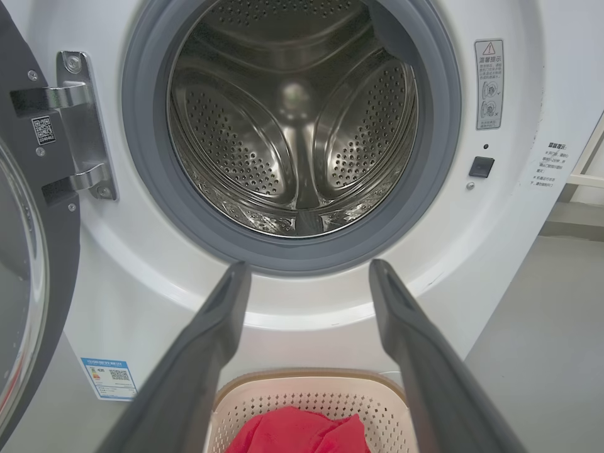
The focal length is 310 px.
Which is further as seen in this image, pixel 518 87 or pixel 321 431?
pixel 321 431

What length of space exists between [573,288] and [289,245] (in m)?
1.075

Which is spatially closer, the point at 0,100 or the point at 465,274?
the point at 0,100

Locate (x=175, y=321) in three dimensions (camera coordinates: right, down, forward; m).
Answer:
(-0.171, 0.128, 0.422)

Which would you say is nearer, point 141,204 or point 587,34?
point 587,34

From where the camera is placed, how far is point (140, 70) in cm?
28.4

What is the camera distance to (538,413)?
0.595 meters

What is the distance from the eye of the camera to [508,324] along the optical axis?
0.810 meters

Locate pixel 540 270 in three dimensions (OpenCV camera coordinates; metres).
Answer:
(0.832, 0.154, 1.056)

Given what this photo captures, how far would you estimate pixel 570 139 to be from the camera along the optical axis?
304 millimetres

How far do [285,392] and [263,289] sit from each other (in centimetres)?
18.1

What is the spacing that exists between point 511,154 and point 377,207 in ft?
0.528

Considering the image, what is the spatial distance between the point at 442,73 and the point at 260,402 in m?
0.502

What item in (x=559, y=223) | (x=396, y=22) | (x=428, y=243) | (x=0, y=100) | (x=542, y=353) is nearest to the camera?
(x=0, y=100)

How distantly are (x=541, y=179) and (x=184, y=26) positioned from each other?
39.2cm

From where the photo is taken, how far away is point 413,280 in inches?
16.06

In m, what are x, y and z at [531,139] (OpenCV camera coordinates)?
(0.236, -0.089, 0.307)

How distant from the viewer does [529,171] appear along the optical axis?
1.055 ft

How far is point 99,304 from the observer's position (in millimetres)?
407

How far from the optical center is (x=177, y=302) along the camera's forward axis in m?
0.406

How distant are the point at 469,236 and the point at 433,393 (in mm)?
357

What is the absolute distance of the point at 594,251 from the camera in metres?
1.172

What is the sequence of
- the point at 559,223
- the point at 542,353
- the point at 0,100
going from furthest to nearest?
the point at 559,223 → the point at 542,353 → the point at 0,100
